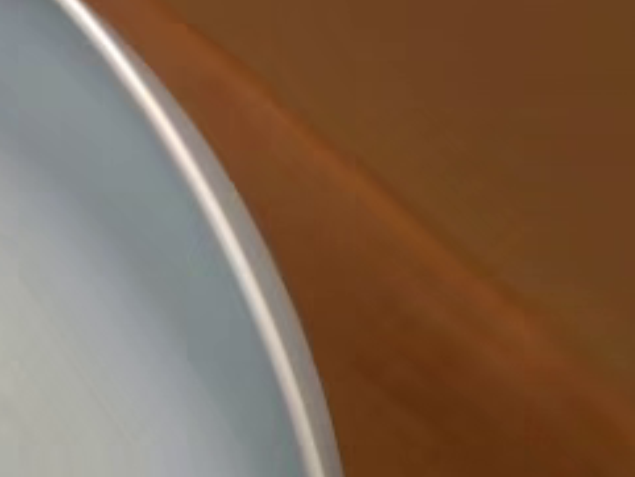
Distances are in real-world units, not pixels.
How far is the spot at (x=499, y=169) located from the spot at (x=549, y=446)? roughly 5 inches
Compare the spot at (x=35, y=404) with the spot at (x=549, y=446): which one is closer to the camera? The spot at (x=35, y=404) is closest.
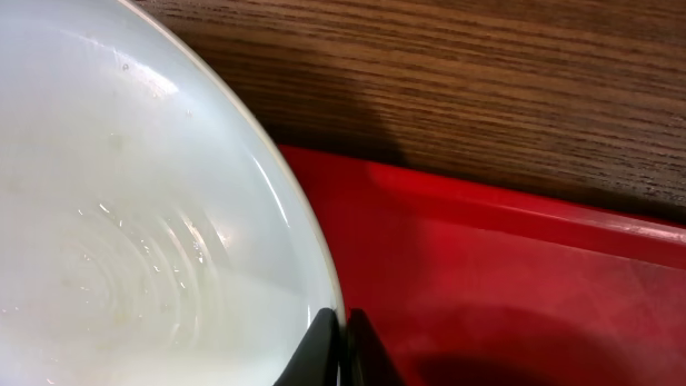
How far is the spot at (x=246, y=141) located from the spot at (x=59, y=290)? roughly 3 inches
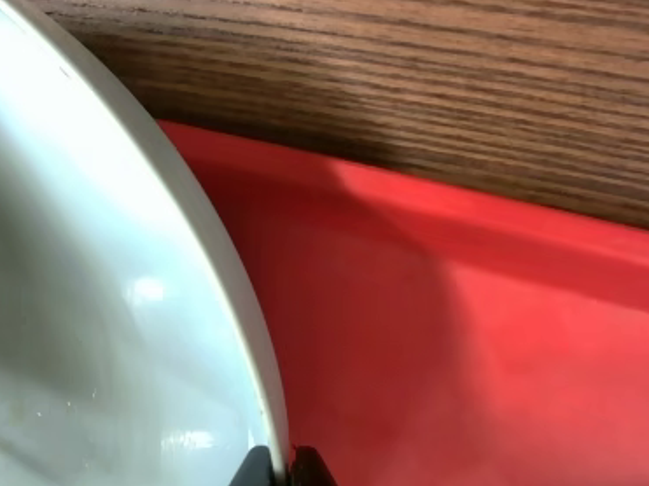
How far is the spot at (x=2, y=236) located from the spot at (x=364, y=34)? roughly 3 inches
